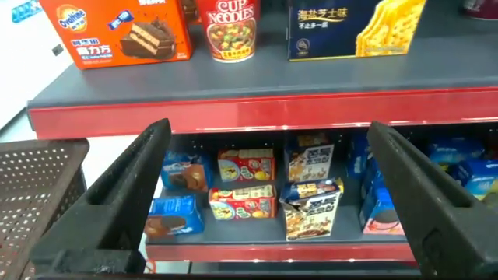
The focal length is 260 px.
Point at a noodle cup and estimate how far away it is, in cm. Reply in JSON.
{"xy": [229, 15], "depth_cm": 31.7}
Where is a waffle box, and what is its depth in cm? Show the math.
Pixel: (339, 28)
Edges: (287, 30), (415, 30)
Apparent size = 415 − 287 = 128 px
True size ≈ 16.7 cm
Depth = focal length × true size ÷ apparent size = 260 × 16.7 ÷ 128 = 33.9 cm
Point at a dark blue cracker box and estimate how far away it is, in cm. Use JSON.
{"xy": [185, 171], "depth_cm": 68.2}
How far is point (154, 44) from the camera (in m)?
0.369
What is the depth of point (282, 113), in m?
0.312
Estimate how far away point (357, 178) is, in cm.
70.8
